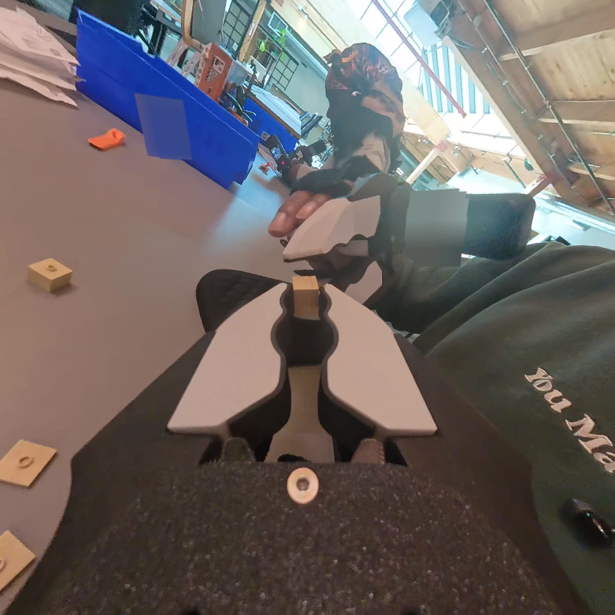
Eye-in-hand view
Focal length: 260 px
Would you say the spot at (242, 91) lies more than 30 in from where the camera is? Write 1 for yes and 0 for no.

1

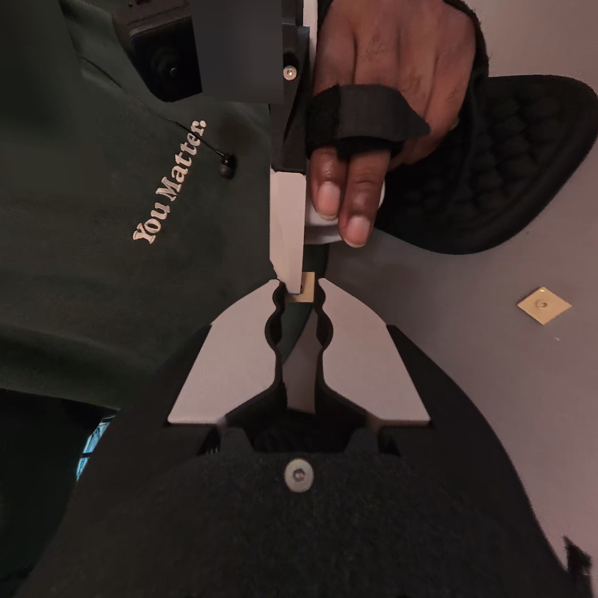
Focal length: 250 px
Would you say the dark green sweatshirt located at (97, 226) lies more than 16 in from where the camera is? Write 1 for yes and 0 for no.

0

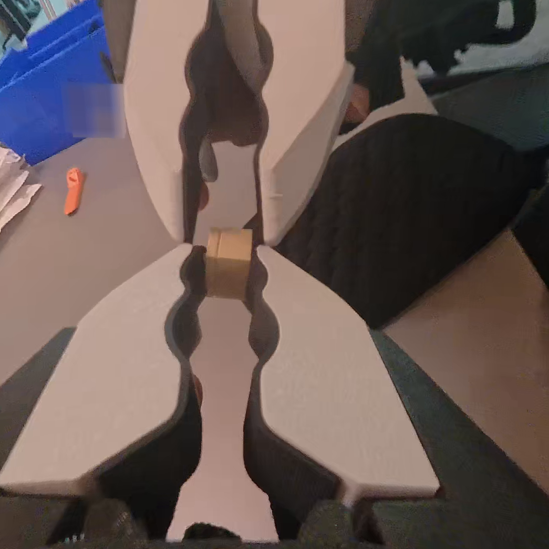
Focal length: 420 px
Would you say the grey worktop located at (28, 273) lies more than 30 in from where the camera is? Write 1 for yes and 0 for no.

0

